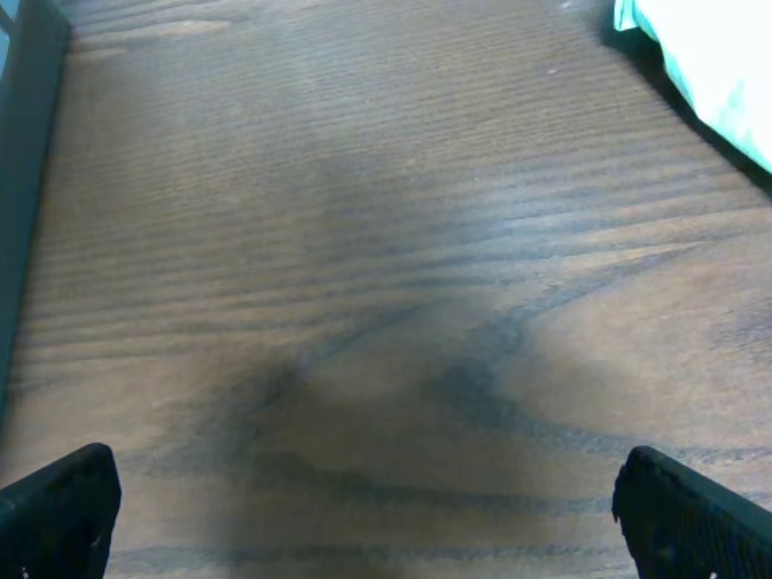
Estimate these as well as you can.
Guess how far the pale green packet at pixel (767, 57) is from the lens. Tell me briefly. Roughly 18.0 centimeters.
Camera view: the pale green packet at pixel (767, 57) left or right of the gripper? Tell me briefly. Right, judging by the image.
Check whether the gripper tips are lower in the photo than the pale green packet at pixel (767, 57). Yes.
